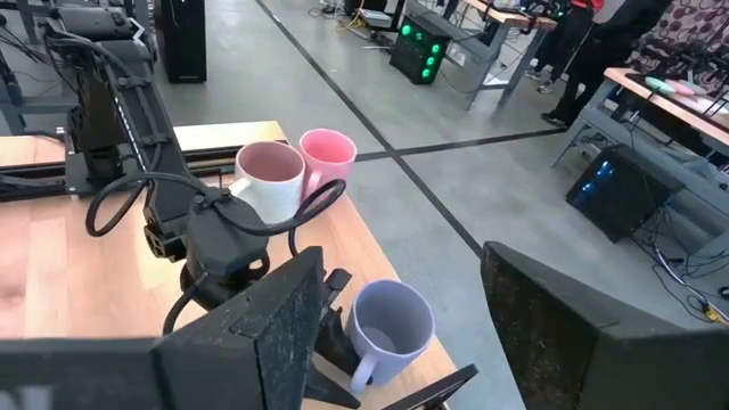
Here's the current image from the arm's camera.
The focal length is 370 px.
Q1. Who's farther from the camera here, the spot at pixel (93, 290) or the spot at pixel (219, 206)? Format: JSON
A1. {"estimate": "spot at pixel (93, 290)"}

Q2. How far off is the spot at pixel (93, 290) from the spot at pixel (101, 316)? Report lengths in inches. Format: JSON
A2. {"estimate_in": 1.9}

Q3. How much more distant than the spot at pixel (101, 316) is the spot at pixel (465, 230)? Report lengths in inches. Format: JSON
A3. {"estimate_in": 71.3}

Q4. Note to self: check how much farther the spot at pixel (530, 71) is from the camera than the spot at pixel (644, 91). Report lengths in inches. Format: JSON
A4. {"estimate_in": 84.2}

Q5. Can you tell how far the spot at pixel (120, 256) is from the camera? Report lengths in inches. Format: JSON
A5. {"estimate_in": 24.3}

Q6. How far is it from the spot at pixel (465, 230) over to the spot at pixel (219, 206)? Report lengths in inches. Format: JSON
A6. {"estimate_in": 85.7}

